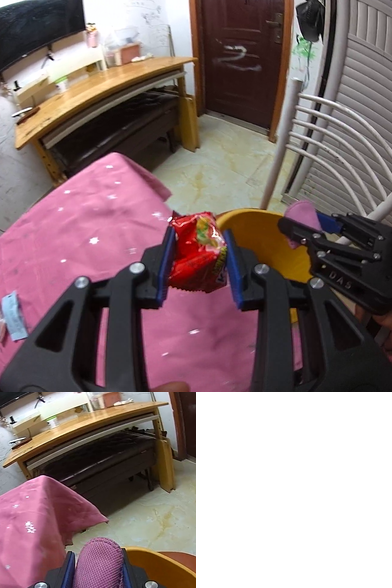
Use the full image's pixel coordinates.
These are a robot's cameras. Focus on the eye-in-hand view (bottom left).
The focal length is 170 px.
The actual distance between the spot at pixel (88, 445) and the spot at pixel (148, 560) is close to 1.24 m.
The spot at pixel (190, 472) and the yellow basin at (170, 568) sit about 1.55 m from each other.
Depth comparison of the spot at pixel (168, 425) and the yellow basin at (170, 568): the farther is the spot at pixel (168, 425).
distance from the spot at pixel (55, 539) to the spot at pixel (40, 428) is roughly 1.37 m
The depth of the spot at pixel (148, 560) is 0.26 m.
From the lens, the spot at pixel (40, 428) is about 1.39 m away.
